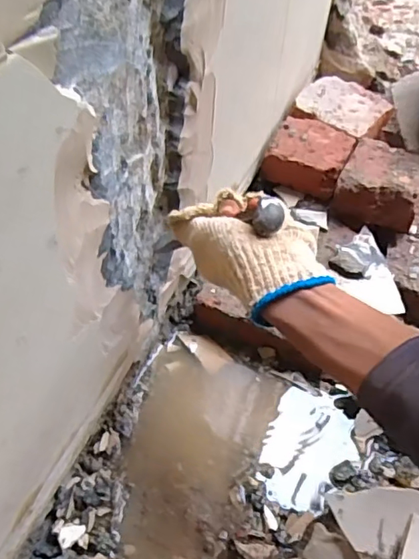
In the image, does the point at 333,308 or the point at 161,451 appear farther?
the point at 161,451

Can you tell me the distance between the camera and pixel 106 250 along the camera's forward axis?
395 millimetres

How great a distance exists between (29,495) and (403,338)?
28.4cm

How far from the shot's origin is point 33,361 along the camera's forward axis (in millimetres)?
330

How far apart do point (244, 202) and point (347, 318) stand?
5.06 inches

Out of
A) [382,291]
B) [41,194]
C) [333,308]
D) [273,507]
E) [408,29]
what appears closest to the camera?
[41,194]

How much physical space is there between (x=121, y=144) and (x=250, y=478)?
1.057 ft

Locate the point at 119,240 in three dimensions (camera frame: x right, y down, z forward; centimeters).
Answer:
(-7.3, -3.1, 42.8)

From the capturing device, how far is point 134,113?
0.388m

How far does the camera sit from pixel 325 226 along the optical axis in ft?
2.220

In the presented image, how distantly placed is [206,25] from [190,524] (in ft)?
1.381

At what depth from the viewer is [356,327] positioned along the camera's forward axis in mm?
329

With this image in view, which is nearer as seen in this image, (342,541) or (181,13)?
(181,13)

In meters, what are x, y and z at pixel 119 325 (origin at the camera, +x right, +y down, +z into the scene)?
(-0.076, 0.039, 0.448)

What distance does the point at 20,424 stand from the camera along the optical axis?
1.113ft

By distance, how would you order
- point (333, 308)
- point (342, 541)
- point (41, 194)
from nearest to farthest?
point (41, 194) < point (333, 308) < point (342, 541)

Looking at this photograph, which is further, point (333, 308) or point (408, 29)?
point (408, 29)

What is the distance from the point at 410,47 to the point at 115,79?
85.7 cm

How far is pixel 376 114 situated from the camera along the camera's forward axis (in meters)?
0.748

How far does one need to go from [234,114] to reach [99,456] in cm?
40.4

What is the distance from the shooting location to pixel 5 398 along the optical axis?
31.0cm

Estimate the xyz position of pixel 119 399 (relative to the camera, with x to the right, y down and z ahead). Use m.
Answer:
(-0.090, 0.121, 0.528)

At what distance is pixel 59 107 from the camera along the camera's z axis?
27.4 centimetres
